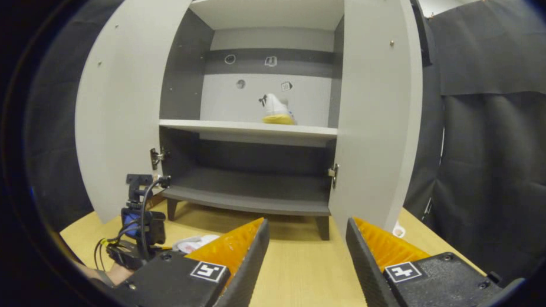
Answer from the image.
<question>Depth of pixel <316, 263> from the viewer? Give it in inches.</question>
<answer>About 14 in.</answer>
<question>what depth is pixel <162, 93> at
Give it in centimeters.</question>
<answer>About 43 cm.</answer>
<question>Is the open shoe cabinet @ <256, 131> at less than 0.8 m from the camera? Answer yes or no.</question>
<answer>Yes.</answer>
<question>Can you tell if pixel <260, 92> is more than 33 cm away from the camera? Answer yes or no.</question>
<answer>Yes.</answer>
